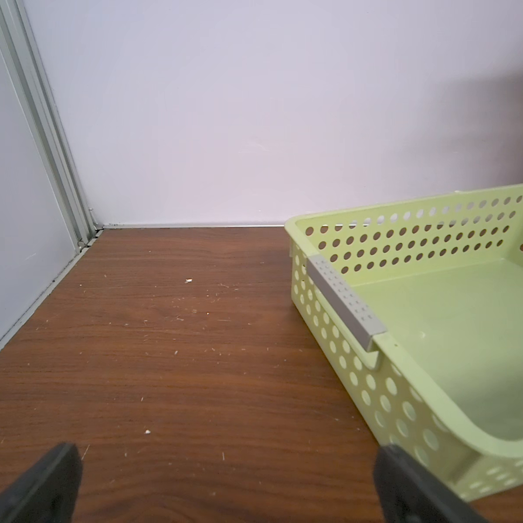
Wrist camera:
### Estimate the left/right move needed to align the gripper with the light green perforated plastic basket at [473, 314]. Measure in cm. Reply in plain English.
The left/right displacement of the light green perforated plastic basket at [473, 314] relative to the tool tip is 23.6 centimetres right.

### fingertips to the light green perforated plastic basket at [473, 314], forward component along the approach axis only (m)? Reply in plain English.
Moving straight along its axis, the tool tip reaches the level of the light green perforated plastic basket at [473, 314] after 0.175 metres.

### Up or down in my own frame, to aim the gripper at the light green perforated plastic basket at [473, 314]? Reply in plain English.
In the gripper frame, the vertical direction toward the light green perforated plastic basket at [473, 314] is down.

